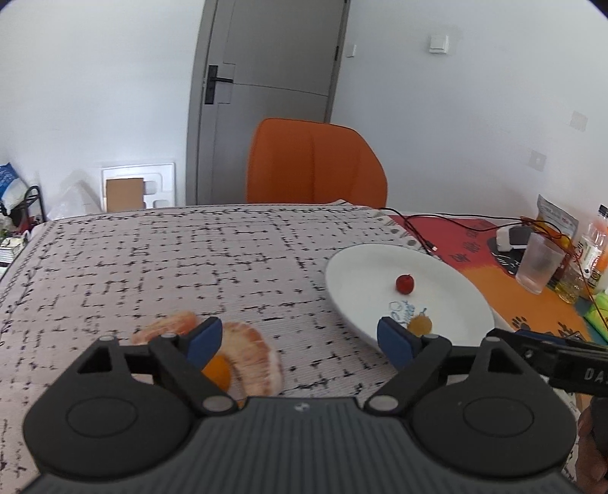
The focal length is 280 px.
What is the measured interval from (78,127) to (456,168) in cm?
190.1

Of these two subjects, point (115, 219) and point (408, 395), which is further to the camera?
point (115, 219)

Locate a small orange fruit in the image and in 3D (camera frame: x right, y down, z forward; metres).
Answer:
(217, 371), at (-0.060, 0.084, 0.184)

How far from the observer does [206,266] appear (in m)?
0.33

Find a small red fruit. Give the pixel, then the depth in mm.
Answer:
[405,283], 333 mm

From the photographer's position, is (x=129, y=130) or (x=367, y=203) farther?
(x=129, y=130)

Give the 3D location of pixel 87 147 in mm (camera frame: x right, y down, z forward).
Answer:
(-1232, -614, 1199)

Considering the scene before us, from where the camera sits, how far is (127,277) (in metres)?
0.29

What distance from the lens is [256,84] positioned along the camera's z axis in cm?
141.9

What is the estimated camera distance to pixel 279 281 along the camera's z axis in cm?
32.9

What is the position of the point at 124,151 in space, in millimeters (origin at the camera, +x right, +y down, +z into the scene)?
(-1019, -589, 1320)

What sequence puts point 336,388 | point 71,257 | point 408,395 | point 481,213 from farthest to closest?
point 481,213
point 71,257
point 336,388
point 408,395

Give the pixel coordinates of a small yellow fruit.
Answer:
(419, 324)

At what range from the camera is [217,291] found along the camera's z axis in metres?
0.29

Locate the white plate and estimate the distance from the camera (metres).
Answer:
(365, 266), 0.348 metres

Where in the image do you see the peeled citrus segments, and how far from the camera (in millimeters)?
(251,353), 217 millimeters

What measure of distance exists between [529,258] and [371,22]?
1.50 metres

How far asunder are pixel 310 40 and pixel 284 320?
1754mm

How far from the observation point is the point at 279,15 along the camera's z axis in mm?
1219

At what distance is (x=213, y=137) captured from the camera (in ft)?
4.90

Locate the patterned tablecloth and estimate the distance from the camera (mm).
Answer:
[190, 258], 337 mm

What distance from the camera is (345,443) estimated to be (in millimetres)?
47

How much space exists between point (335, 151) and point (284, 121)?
0.620 feet
